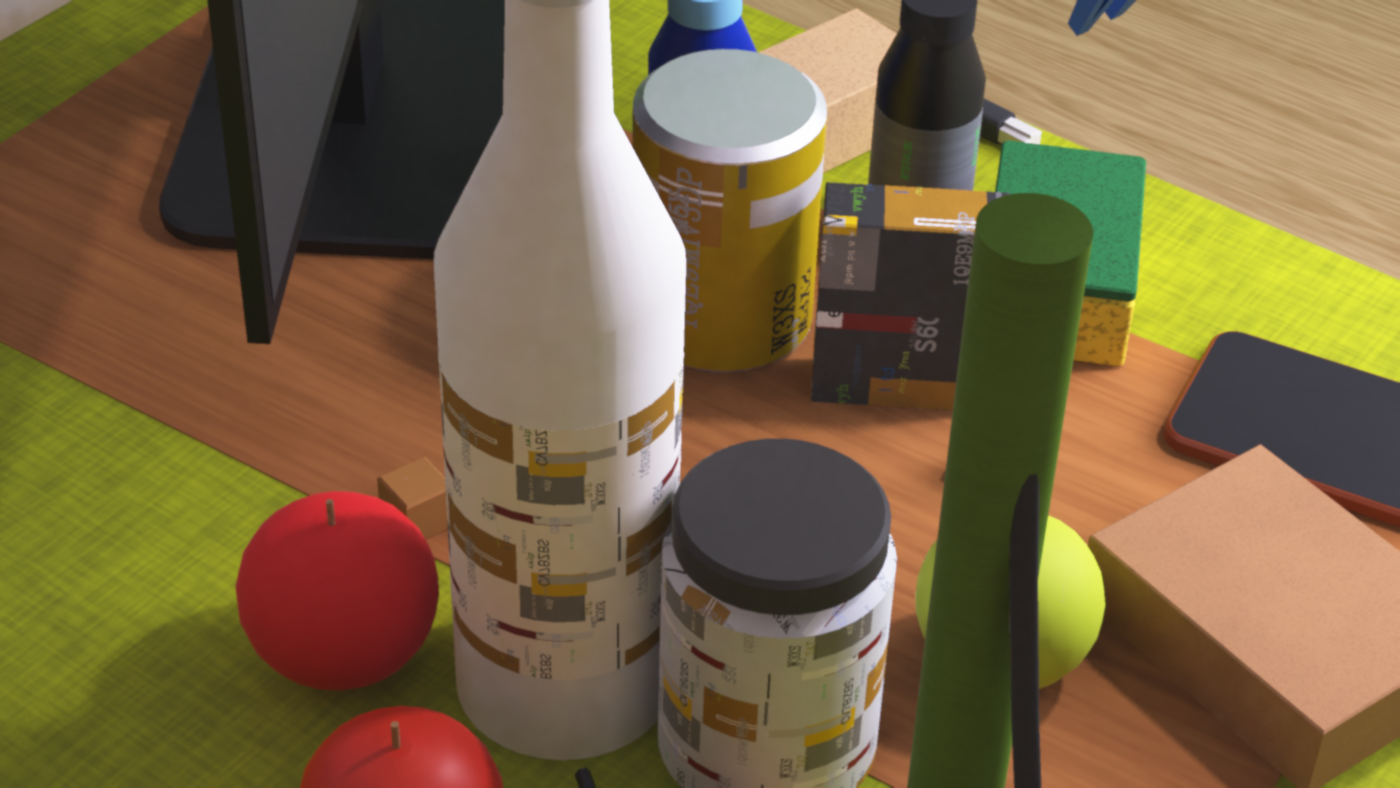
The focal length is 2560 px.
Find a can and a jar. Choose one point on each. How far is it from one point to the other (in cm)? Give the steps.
Can: pixel (737, 198), depth ≈ 96.0 cm
Jar: pixel (774, 619), depth ≈ 78.5 cm
Offset in the image plane ≈ 14.3 cm
Depth offset = 96.0 - 78.5 = 17.5 cm
Distance = sqrt(offset in the image plane^2 + depth offset^2) = sqrt(14.3^2 + 17.5^2) = 22.6 cm
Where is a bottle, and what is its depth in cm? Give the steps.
Position in the image: (929, 99)
Opposite edges: (876, 88), (983, 97)
Size in the image = sqrt((983 - 876)^2 + (97 - 88)^2) = 107 px
Physical size ≈ 4.3 cm
Depth = focal length * physical size / size in the image = 2560 * 4.3 / 107 = 102.9 cm
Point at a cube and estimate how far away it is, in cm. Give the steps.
Position in the image: (417, 495)
Opposite edges: (402, 467), (432, 534)
Size in the image = sqrt((432 - 402)^2 + (534 - 467)^2) = 73 px
Physical size ≈ 2.7 cm
Depth = focal length * physical size / size in the image = 2560 * 2.7 / 73 = 94.7 cm
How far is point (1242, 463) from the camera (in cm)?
94.1
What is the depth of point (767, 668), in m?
0.794
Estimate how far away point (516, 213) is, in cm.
73.7
